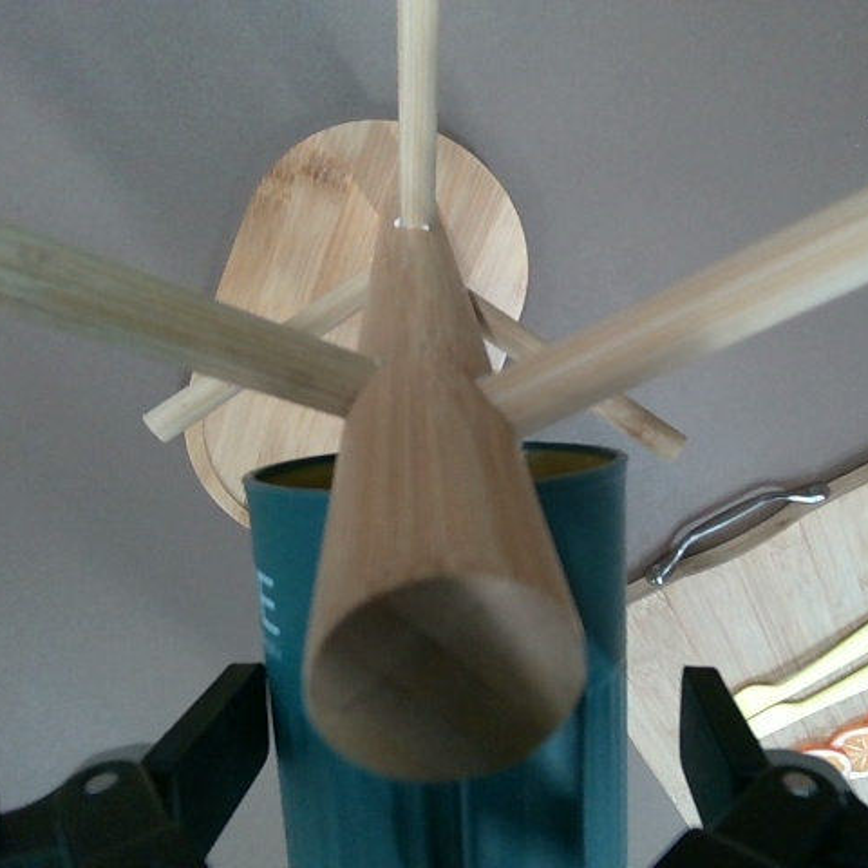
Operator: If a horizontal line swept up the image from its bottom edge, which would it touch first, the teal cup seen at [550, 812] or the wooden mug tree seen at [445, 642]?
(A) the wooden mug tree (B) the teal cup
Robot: (B) the teal cup
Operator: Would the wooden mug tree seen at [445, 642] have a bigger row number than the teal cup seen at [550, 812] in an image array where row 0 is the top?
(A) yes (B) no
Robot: (B) no
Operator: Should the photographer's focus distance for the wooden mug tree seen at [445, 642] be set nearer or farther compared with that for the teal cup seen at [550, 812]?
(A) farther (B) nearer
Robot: (B) nearer
